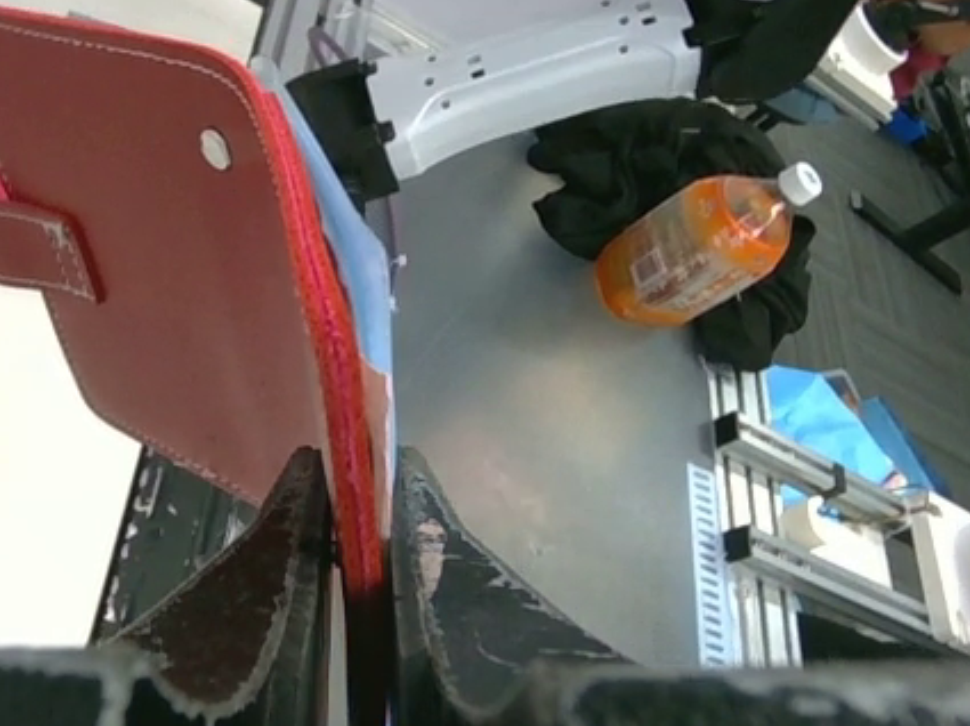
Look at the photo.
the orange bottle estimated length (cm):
20.2
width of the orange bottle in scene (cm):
9.7
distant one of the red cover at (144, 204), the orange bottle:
orange bottle
